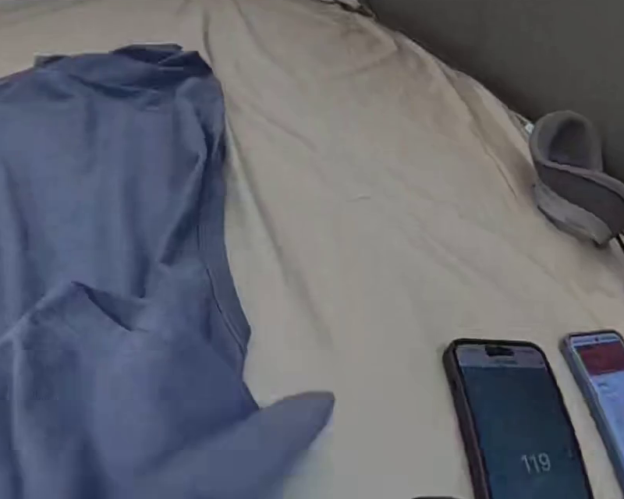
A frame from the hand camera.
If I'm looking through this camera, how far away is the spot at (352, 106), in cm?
57.9 cm.
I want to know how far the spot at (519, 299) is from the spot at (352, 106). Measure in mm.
353 mm or so.
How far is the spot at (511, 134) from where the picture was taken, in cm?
Somewhere near 59.5 cm.
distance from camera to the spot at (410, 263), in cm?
It's about 33.2 cm away.
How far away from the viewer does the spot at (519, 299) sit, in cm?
31.9 cm or so.
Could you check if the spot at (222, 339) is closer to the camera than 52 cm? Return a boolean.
True
